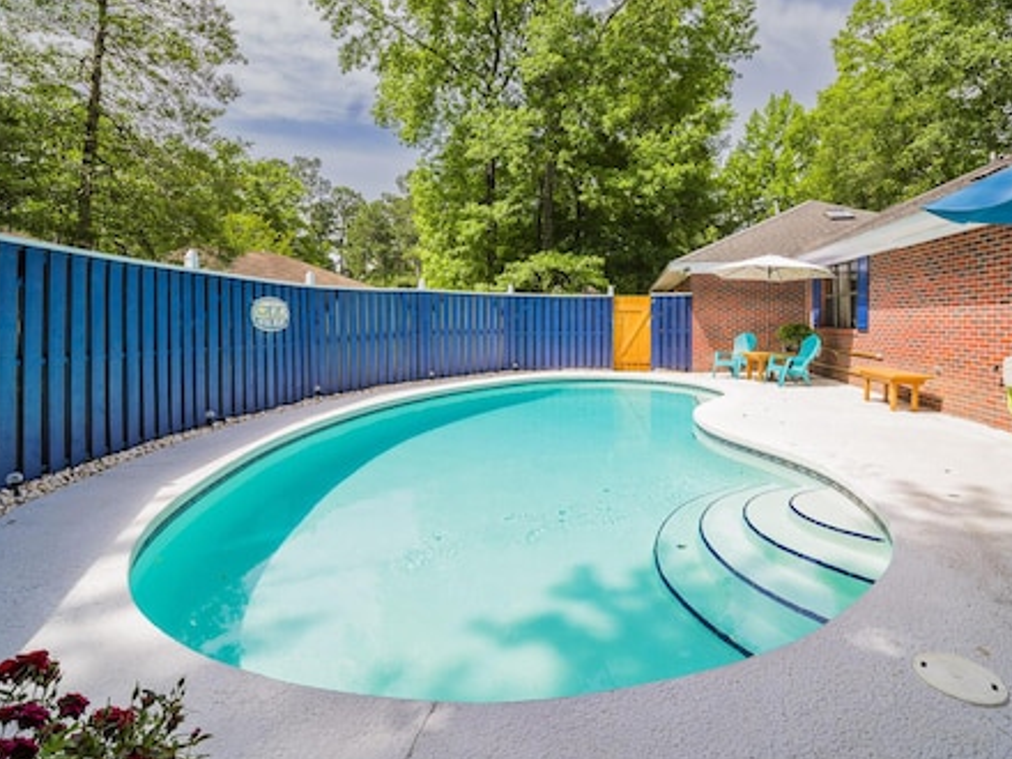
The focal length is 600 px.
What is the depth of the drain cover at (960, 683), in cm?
201.4
